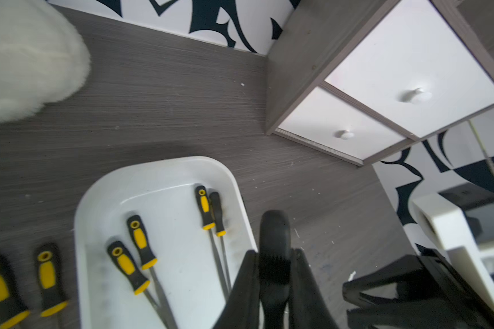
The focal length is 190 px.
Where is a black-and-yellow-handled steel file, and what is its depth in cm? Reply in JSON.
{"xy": [137, 229], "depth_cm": 22.9}
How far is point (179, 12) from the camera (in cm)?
39.8
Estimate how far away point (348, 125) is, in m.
0.414
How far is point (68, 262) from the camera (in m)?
0.203
